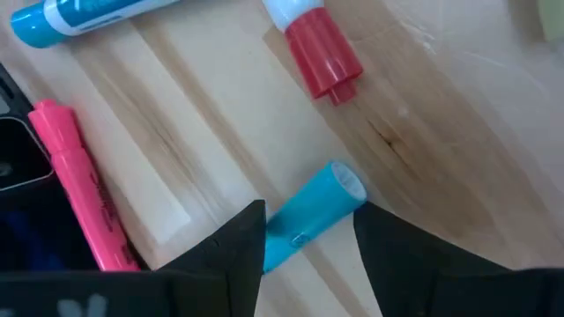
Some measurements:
Q: Tell me the distance from the camera to the point at (484, 250). (in meters)
A: 0.093 meters
Q: Tell me the distance from the camera to the point at (500, 49). (in meters)
A: 0.078 meters
Q: Tell me the distance from the camera to the blue marker at (314, 211). (in meters)
A: 0.099 meters
Q: Tell me the distance from the camera to the point at (535, 33). (in meters)
A: 0.074 meters
